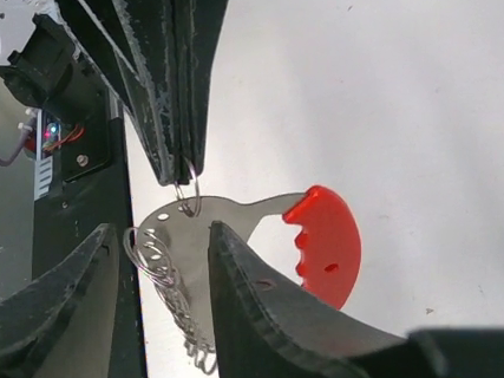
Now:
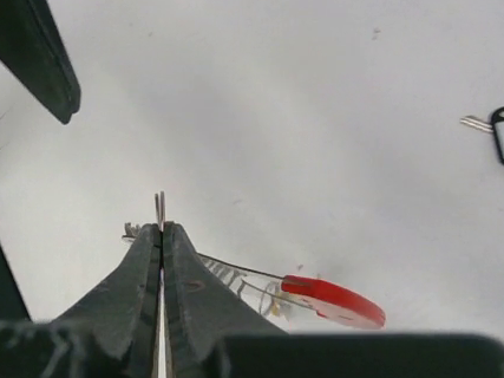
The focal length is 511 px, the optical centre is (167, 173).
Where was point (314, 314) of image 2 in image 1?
hidden
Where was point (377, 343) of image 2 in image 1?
on the gripper
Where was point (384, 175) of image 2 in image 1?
out of view
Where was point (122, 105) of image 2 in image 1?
[293, 72]
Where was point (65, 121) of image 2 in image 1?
moved
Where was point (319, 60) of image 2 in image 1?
out of view
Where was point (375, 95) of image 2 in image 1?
out of view
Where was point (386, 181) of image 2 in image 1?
out of view
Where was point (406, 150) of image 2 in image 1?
out of view
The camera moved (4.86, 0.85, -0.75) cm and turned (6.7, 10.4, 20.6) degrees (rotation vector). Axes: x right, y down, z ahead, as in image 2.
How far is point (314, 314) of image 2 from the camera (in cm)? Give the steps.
In image 1: hidden, so can't triangulate
Depth by eye ≈ 37.1 cm
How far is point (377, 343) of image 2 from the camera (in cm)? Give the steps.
In image 1: it moves with the camera, so can't triangulate
Depth by eye ≈ 3.3 cm
